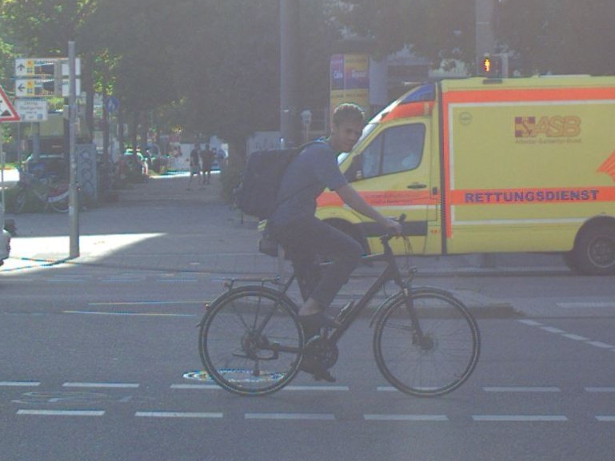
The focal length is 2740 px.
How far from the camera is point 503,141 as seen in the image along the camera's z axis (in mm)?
37266

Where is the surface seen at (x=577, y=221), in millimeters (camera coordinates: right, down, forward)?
(3679, -117, 37420)

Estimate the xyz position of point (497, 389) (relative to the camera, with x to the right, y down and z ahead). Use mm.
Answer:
(1272, 1059, 18436)

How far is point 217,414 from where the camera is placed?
54.5 ft

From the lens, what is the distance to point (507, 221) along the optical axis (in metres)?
37.3

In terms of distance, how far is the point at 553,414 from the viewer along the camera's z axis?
664 inches

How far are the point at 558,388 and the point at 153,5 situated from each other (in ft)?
190

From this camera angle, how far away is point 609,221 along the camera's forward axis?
122 feet

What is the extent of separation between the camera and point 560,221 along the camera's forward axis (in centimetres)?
3740

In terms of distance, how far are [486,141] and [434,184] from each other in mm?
915

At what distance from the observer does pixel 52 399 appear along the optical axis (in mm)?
17348

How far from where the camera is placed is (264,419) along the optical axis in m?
16.5

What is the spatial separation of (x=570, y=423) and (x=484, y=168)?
21.1 m

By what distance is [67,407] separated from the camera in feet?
55.1

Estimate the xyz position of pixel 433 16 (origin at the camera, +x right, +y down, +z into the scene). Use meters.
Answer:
(2.10, -3.55, 45.66)
